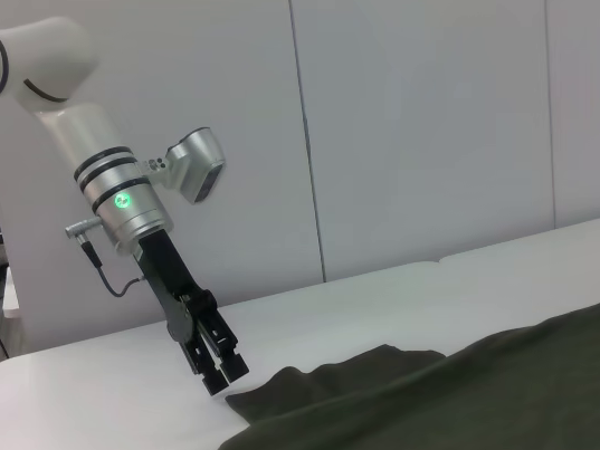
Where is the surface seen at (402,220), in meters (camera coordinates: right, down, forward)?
(0.151, -0.007, 0.996)

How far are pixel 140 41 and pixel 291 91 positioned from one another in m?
0.201

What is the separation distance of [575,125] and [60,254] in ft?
2.545

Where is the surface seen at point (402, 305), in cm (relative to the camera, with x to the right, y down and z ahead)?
(12.4, 9.7, 82.1)

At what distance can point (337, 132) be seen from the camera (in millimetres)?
930

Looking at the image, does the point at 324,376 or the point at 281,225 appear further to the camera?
the point at 281,225

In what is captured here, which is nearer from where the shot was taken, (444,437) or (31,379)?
(444,437)

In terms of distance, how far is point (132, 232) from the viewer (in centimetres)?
57.7

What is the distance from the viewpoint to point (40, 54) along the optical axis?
0.564 m

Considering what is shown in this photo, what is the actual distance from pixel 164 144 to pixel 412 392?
1.494 feet

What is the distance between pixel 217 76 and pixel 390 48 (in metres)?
0.243

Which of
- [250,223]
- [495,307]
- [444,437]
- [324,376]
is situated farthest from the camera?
[250,223]

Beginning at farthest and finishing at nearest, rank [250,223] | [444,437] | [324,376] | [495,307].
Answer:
[250,223], [495,307], [324,376], [444,437]

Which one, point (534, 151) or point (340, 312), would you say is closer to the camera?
point (340, 312)

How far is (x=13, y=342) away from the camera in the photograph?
96.14 inches

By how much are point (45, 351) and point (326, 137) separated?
0.452 m

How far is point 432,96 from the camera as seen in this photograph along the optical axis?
96.4cm

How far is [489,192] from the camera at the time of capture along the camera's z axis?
3.390 feet

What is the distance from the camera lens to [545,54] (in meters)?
1.009

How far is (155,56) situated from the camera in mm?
827

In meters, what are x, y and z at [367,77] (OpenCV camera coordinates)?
(0.091, -0.201, 0.924)

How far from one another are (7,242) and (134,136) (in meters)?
0.203

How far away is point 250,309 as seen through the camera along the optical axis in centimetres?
87.2
